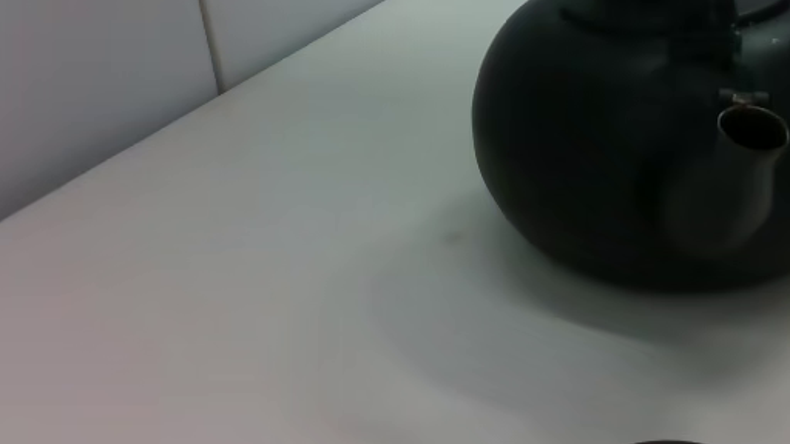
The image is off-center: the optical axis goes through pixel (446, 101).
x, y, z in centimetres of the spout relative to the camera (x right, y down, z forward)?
(7.1, 2.5, 24.7)
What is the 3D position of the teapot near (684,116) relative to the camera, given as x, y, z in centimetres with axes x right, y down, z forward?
(6.5, 0.4, 25.6)
